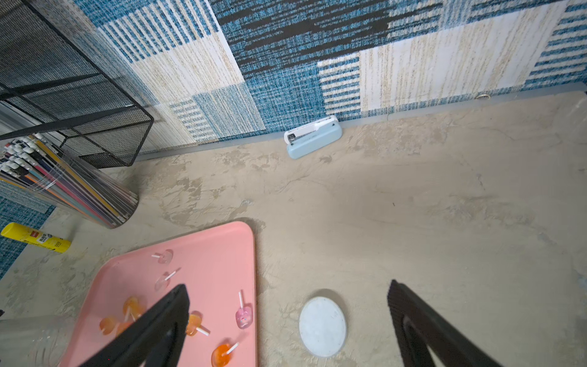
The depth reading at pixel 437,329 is 2.7 inches.
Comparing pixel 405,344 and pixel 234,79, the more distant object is pixel 234,79.
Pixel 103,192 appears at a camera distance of 15.9 inches.
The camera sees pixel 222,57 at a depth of 14.7 inches.
